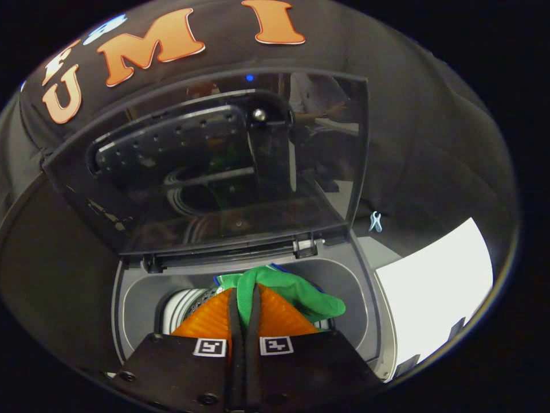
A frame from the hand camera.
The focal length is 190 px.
**Any idea how far pixel 396,258 is from pixel 346,290?
[1] 1277 mm [2] 894 mm**
2

**Figure out whether pixel 244,243 or pixel 396,258 is nearer the camera.
[1] pixel 244,243 [2] pixel 396,258**
1

**Between pixel 303,268 and pixel 381,246, which is nearer the lens?
[1] pixel 303,268 [2] pixel 381,246**
1

